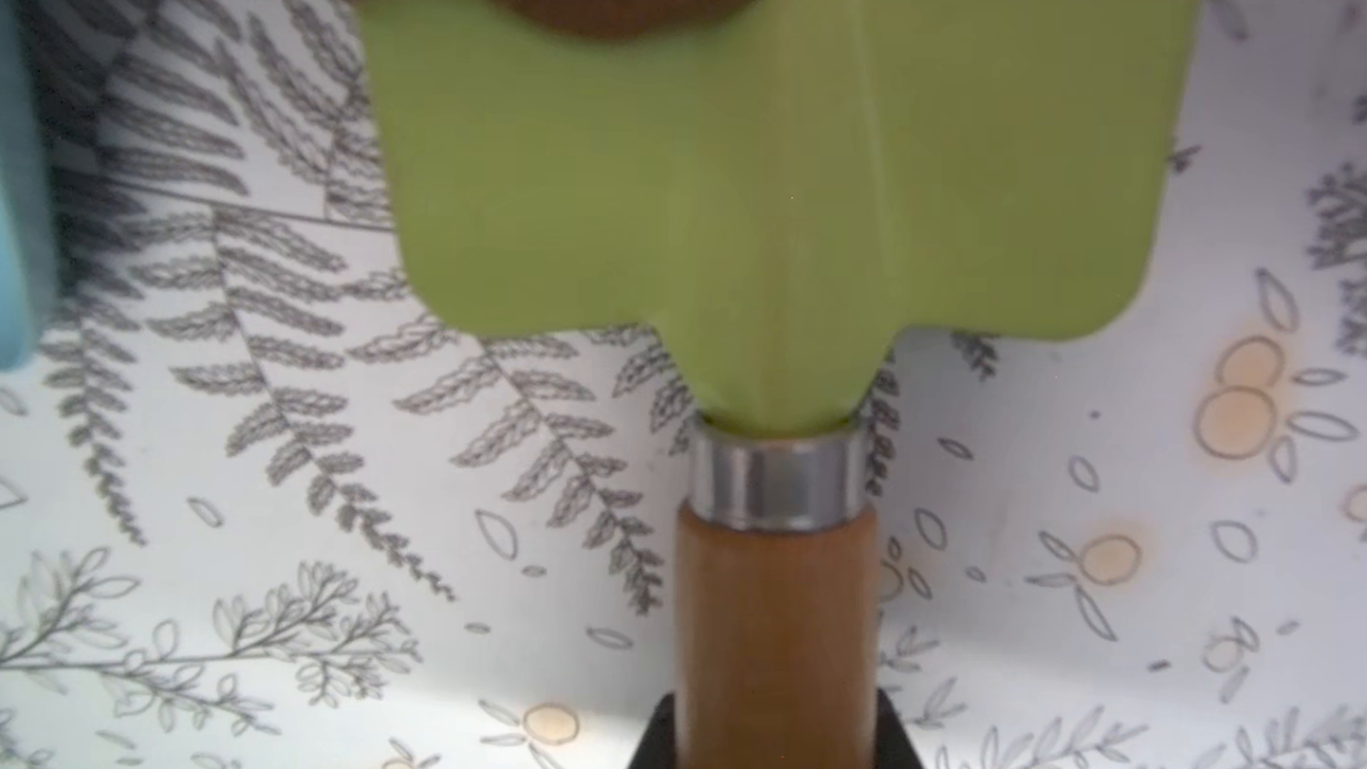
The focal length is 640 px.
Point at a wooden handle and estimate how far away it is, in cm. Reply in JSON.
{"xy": [762, 689], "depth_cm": 6.8}
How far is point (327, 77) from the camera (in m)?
0.07
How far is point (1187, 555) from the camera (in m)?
0.09
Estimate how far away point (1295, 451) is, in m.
0.09
